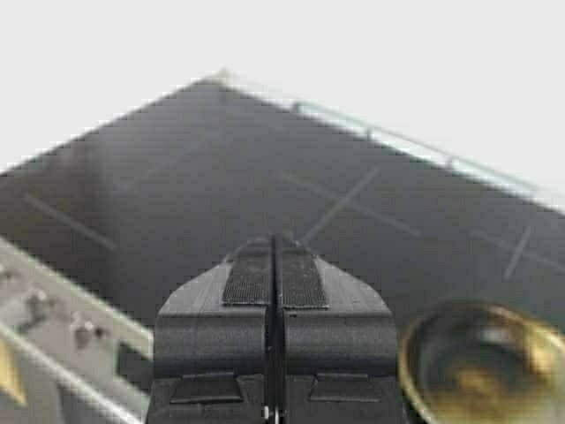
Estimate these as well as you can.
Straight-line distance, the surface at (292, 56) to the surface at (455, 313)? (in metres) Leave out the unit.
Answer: 0.537
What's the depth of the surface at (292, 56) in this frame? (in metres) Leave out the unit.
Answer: 0.998
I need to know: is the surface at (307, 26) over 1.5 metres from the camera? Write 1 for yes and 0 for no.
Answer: 0
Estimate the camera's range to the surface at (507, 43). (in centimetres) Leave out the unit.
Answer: 82.7
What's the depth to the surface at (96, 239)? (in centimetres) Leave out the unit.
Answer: 72.3
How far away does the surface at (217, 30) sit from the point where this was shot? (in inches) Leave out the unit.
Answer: 40.8
